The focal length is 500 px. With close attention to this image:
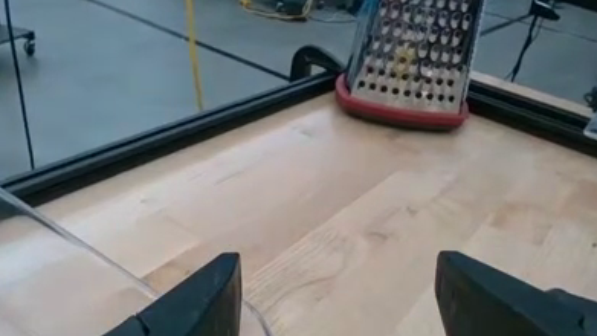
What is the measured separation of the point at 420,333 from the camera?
0.300 m

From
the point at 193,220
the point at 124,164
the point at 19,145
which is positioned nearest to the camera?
the point at 193,220

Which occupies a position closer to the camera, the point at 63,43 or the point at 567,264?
the point at 567,264

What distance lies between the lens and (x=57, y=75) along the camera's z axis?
270.7 centimetres

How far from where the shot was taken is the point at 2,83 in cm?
254.1

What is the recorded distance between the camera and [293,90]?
58.4 cm

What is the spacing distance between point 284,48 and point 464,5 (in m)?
3.143

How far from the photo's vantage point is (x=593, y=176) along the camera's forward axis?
0.517 m

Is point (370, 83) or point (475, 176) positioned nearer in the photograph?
point (475, 176)

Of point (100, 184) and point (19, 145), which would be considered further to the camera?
point (19, 145)

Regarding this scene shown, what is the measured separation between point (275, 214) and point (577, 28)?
4880mm

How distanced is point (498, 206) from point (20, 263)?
38.0 cm

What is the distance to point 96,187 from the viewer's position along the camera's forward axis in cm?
39.4

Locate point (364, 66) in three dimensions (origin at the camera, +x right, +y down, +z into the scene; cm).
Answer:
(7.1, -11.0, 54.5)

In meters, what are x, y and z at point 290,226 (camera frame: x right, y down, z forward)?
(-0.006, 0.045, 0.380)

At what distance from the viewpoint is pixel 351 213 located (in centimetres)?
40.5

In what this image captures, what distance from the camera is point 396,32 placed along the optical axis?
1.720ft

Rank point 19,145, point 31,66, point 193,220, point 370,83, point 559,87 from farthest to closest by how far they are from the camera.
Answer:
1. point 559,87
2. point 31,66
3. point 19,145
4. point 370,83
5. point 193,220

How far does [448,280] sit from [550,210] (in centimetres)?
40.0

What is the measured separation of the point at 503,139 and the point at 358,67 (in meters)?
0.187

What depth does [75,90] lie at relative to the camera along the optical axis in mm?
2561

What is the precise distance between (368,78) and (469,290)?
47.5cm

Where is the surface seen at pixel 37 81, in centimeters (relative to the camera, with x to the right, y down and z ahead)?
(-138.1, -45.5, 259.5)
